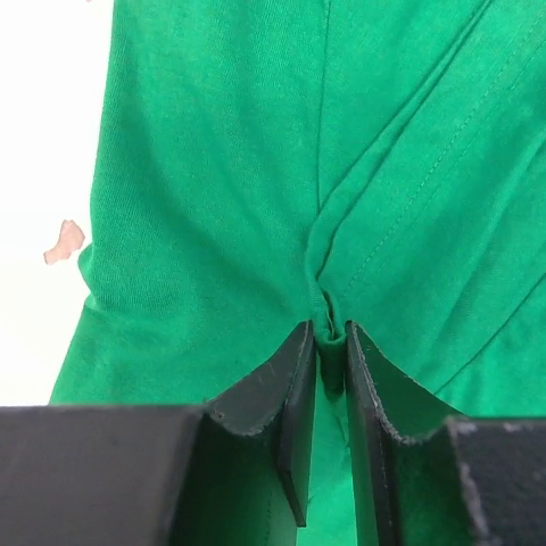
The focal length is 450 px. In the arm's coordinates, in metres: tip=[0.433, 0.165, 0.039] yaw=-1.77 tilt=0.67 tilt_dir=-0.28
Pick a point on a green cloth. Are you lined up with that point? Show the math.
Green cloth: pixel (454, 175)
Where the gripper would land if lowered straight down: (327, 323)
Offset right in the image ~ 0.045 m
Offset up in the image ~ 0.052 m
Image right, in the arm's axes = (cos(yaw), sin(yaw)) = (cos(-1.77), sin(-1.77)) = (-0.198, -0.980)
Image up, in the arm's axes = (-sin(yaw), cos(yaw)) = (0.980, -0.198)
Move = offset right * image right + offset up * image up = 0.045 * (-0.198, -0.980) + 0.052 * (0.980, -0.198) = (0.042, -0.054) m
Goal = tip + move = (0.433, 0.165) + (0.042, -0.054) = (0.475, 0.111) m
Length of the move = sqrt(0.042**2 + (-0.054)**2) = 0.068 m
Lined up (within 0.02 m)? 0.068 >= 0.02, so no
